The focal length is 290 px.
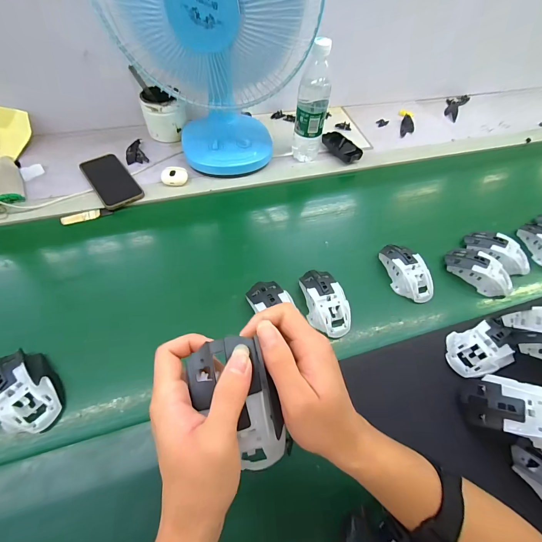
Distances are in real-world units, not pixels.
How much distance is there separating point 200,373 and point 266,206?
2.158 ft

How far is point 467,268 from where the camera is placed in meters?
0.500

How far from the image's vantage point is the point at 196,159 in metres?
0.607

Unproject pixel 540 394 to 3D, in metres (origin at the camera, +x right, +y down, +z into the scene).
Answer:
(0.318, 0.146, 0.340)

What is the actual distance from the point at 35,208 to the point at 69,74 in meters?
0.299

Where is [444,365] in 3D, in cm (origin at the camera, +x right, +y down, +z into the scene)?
(24.9, 13.6, 41.4)

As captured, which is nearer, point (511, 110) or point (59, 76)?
point (59, 76)

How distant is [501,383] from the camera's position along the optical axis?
361 millimetres

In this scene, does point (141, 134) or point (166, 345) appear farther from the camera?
point (141, 134)

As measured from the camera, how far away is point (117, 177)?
0.600 m

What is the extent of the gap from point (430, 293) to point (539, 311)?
0.134 meters

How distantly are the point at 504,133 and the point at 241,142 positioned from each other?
728 millimetres

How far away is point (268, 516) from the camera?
321 millimetres

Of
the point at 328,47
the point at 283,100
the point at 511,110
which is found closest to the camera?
the point at 328,47

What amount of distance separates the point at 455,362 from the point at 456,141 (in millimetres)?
642

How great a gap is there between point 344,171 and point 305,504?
2.009 feet

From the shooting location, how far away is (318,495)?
329mm

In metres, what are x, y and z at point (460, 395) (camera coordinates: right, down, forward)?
(0.255, 0.168, 0.388)

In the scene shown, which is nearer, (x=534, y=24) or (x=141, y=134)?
(x=141, y=134)

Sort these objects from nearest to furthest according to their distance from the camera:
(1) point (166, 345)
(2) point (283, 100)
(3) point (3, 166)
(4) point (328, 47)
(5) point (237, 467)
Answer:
(5) point (237, 467) → (1) point (166, 345) → (4) point (328, 47) → (3) point (3, 166) → (2) point (283, 100)

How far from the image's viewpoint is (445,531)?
229mm

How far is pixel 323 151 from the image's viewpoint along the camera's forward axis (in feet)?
2.269

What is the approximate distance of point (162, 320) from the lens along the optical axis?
1044 millimetres
